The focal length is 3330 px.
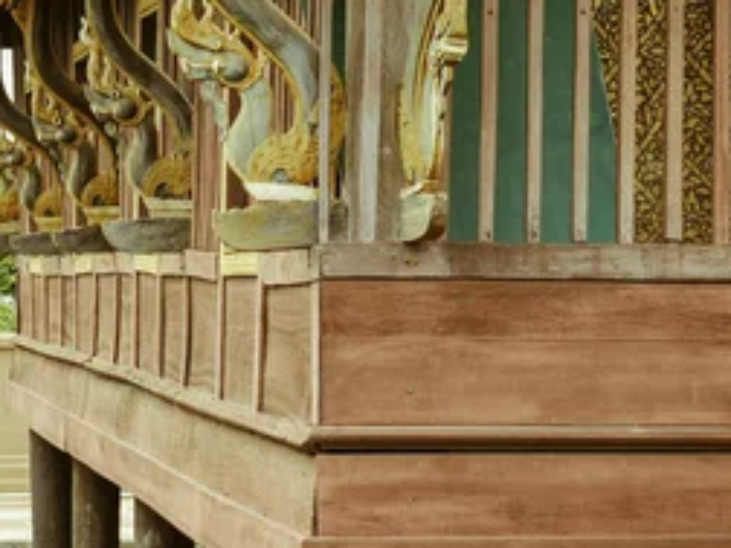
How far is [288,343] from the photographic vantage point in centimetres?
870

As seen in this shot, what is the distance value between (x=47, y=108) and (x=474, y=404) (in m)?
6.09

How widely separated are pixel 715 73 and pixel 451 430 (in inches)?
46.9

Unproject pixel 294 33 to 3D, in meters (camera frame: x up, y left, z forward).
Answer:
(0.62, 0.18, 8.53)

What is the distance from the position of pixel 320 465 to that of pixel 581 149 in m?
1.07

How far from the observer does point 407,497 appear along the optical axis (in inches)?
328

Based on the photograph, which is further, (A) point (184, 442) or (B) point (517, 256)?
(A) point (184, 442)

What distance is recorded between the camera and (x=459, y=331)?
27.4 ft

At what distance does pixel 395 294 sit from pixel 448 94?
1.73 feet

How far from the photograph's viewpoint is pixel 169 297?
1129cm

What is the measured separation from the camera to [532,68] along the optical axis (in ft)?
27.9

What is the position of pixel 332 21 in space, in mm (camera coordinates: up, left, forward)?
(685, 90, 9026)

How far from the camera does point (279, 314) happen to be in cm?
883

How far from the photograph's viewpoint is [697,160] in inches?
345

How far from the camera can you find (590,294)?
8.48 meters

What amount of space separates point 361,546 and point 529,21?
1.41 metres

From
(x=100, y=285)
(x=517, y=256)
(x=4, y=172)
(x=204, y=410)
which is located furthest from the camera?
(x=4, y=172)

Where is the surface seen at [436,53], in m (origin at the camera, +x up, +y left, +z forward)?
(0.54, -0.17, 8.09)

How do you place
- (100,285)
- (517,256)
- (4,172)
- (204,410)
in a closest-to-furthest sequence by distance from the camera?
1. (517,256)
2. (204,410)
3. (100,285)
4. (4,172)

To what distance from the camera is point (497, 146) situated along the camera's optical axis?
860 centimetres

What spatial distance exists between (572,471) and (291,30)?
1333 millimetres
